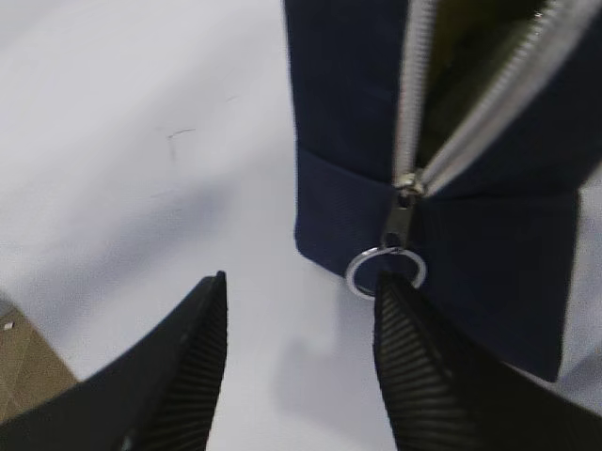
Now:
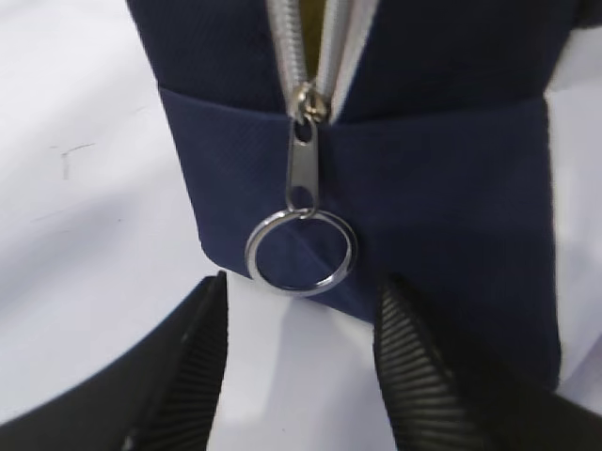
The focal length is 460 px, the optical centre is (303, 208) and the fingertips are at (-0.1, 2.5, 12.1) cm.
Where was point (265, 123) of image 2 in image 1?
[375, 188]
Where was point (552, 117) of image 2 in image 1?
[582, 205]
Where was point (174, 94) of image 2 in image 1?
[308, 154]
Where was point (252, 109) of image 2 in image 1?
[367, 175]
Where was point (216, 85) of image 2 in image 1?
[344, 156]
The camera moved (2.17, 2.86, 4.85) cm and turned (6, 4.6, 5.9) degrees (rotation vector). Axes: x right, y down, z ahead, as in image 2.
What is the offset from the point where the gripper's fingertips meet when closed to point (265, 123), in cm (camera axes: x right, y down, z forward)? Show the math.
Match in image 1: (375, 188)
Lens distortion: small
With the camera's turn undone = (375, 188) rotated by (-6, -4.6, -5.9) degrees = (338, 231)
Disparity in y = 231 - 123 = 108 px
Pixels from centre = 231 - 208 = 23 px
Depth = (focal length · move down - pixels from centre · move ahead) / disparity = (460 · 2.86 - 23 · 4.85) / 108 = (1315.6 - 111.55) / 108 = 1204.05 / 108 = 11.1 cm
Right of the camera = (x - centre x) · depth / focal length = (265 - 303) · 11.1 / 460 = -0.9 cm
Down from the camera = (y - centre y) · depth / focal length = (123 - 208) · 11.1 / 460 = -2.1 cm
From the fingertips = (right, down, depth) - fingertips = (-0.9, -2.1, 11.1) - (-0.1, 2.5, 12.1) = (-0.8, -4.6, -1.0) cm
Between the fingers? no
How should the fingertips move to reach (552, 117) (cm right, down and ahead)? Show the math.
Match in image 1: (582, 205)
Lens distortion: small
With the camera's turn undone = (582, 205) rotated by (-6, -4.6, -5.9) degrees = (535, 227)
Disparity in y = 227 - 117 = 110 px
Pixels from centre = 227 - 208 = 19 px
Depth = (focal length · move down - pixels from centre · move ahead) / disparity = (460 · 2.86 - 19 · 4.85) / 110 = (1315.6 - 92.15) / 110 = 1223.45 / 110 = 11.1 cm
Right of the camera = (x - centre x) · depth / focal length = (552 - 303) · 11.1 / 460 = 6.0 cm
Down from the camera = (y - centre y) · depth / focal length = (117 - 208) · 11.1 / 460 = -2.2 cm
From the fingertips = (right, down, depth) - fingertips = (6.0, -2.2, 11.1) - (-0.1, 2.5, 12.1) = (6.1, -4.7, -1.0) cm
Between the fingers? no
